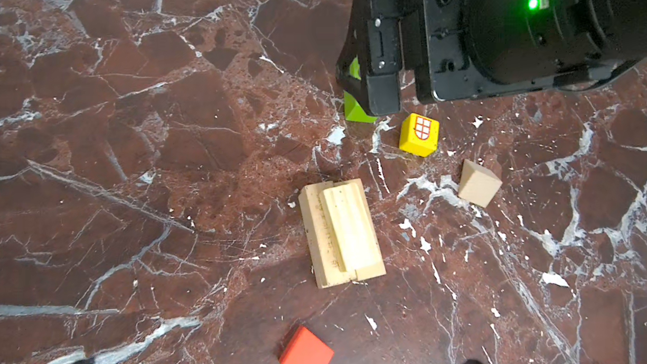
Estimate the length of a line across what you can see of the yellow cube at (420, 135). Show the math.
True span ≈ 3.5 cm
Edges: (401, 129), (438, 141)
Span in the image = √((438 - 401)² + (141 - 129)²) = 39 px
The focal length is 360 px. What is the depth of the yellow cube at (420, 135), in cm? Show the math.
Depth = focal length · true span / span in the image = 360 · 3.5 / 39 = 32.3 cm
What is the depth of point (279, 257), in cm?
29.9
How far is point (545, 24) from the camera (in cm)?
15.2
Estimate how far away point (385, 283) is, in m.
0.309
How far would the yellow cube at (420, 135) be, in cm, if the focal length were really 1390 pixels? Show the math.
Depth = focal length · true span / span in the image = 1390 · 3.5 / 39 = 124.7 cm
